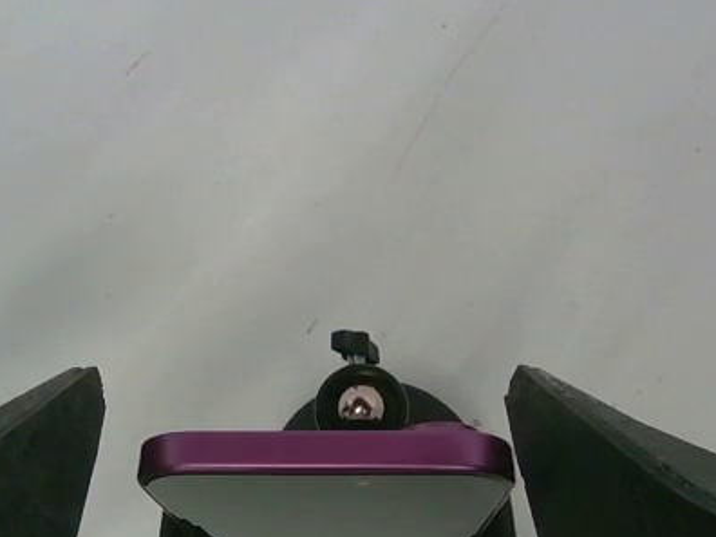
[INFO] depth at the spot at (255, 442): 124 millimetres
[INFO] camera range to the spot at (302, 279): 418 millimetres
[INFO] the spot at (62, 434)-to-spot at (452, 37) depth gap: 369 millimetres
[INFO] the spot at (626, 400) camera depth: 378 millimetres
